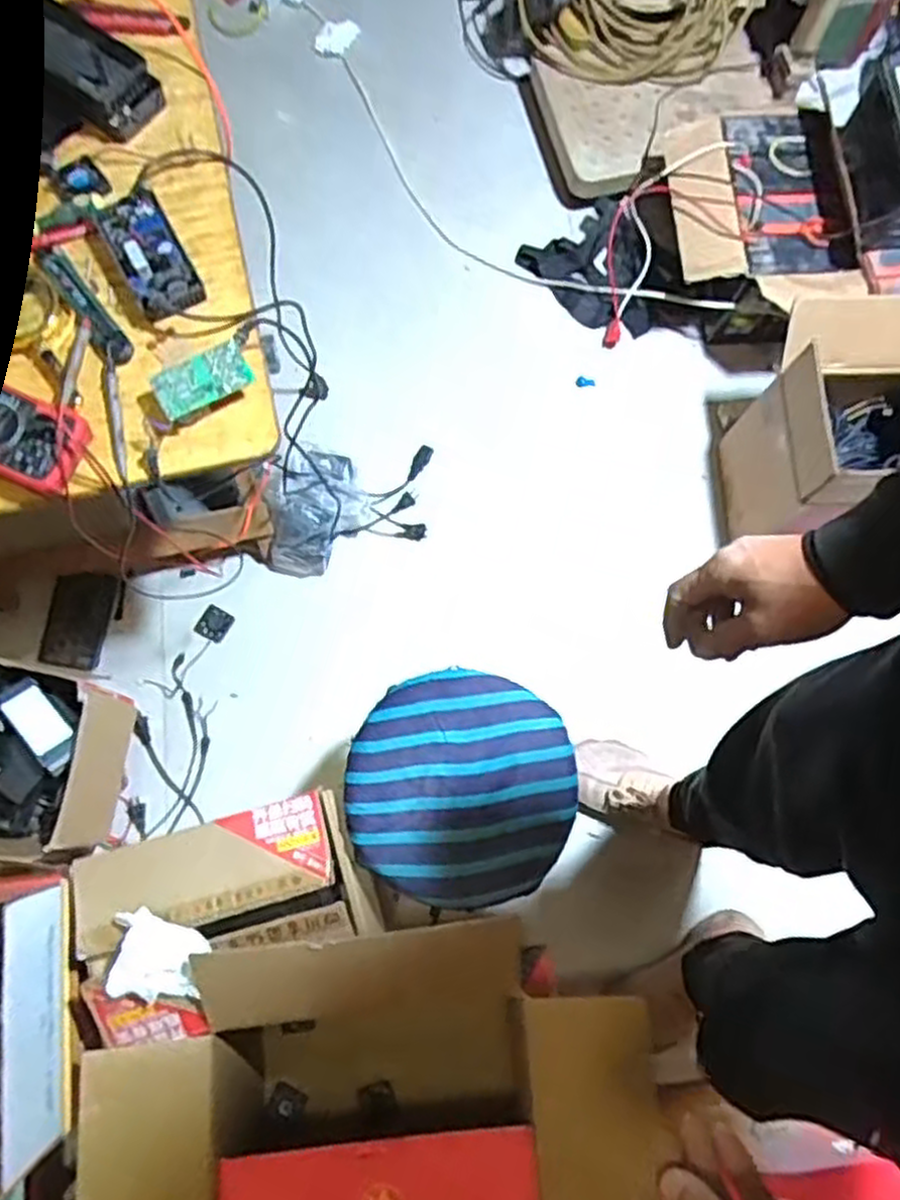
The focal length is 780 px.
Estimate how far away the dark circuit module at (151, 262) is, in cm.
81.1
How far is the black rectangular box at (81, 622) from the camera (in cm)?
129.0
